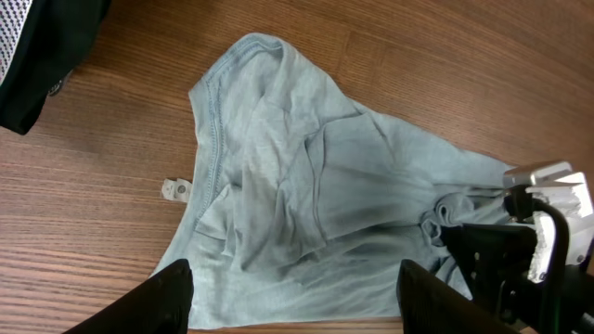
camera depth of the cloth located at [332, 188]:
27.8 centimeters
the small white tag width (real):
2.1 centimeters
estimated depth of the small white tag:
23.6 centimeters
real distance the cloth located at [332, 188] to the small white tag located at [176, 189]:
13.4 centimeters
